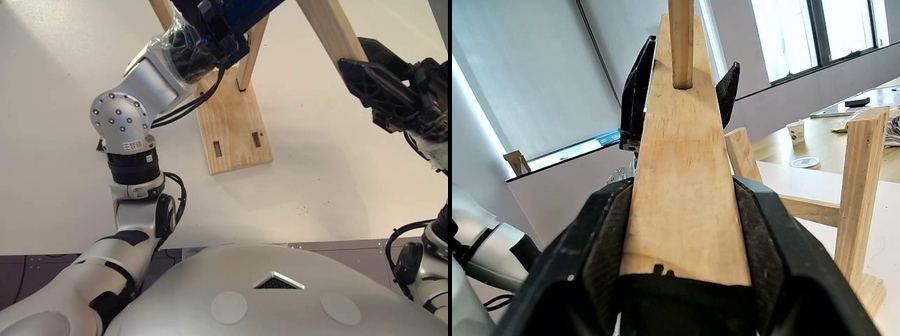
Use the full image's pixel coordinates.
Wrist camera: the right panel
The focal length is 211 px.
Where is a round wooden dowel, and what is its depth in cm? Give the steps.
Position in the image: (682, 34)
Opposite edges: (671, 45), (692, 45)
Size in pixels = 692 - 671 = 21 px
Actual size ≈ 1.1 cm
Distance = focal length · actual size / size in pixels = 211 · 1.1 / 21 = 11.1 cm
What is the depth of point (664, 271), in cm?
6.8
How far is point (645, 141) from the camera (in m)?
0.102
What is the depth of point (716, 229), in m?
0.075
